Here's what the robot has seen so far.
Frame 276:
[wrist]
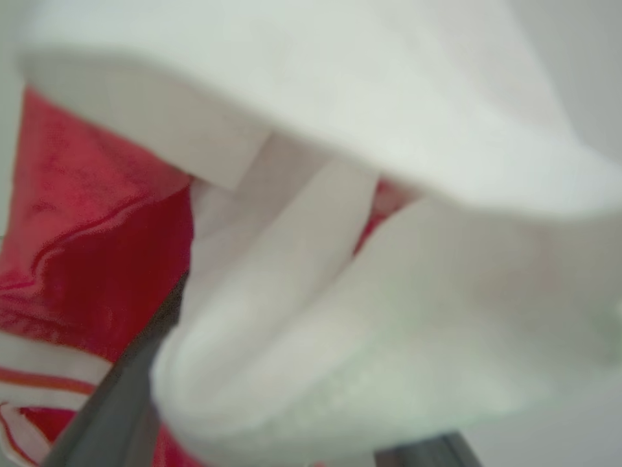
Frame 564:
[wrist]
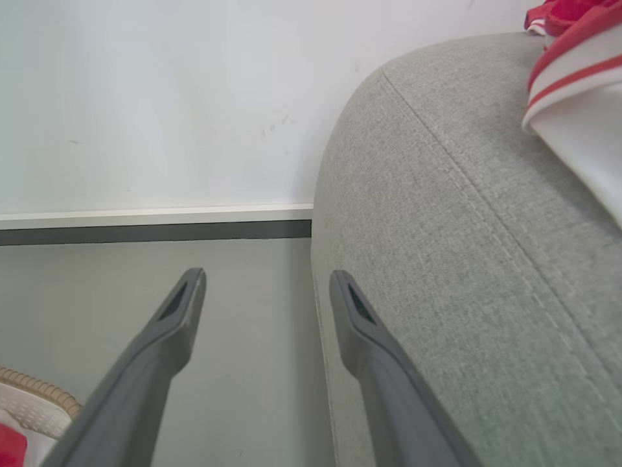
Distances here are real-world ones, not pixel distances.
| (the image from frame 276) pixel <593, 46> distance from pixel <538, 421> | 51.2 cm |
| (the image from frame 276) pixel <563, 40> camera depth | 44.0 cm |
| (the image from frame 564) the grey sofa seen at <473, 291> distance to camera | 11.6 cm |
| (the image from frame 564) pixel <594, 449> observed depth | 7.5 cm |
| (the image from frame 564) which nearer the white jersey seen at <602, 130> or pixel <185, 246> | The white jersey seen at <602, 130> |
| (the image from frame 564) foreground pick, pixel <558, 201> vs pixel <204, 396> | Pixel <558, 201> |
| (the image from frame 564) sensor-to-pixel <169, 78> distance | 38.7 cm |
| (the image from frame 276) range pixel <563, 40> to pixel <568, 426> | 52.0 cm |
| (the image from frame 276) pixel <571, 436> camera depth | 44.5 cm |
